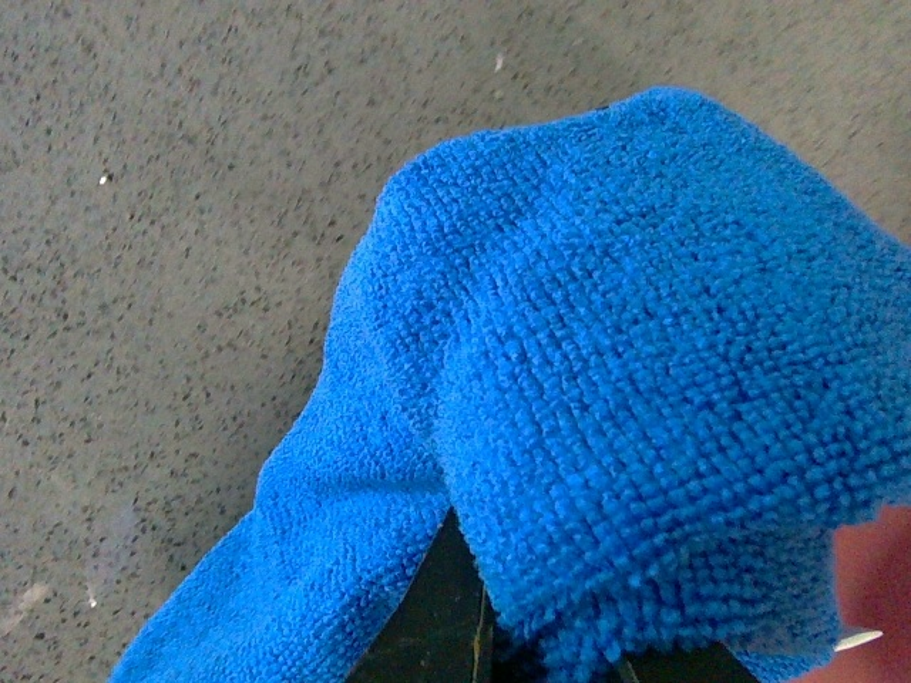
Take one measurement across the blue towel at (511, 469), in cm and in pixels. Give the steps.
Actual size ≈ 7.0 cm
Endpoints: (511, 130), (511, 655)
Size in pixels = 655 - 130 = 525 px
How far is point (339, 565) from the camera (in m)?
0.10
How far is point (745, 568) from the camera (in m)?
0.06
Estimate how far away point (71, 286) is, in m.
0.21
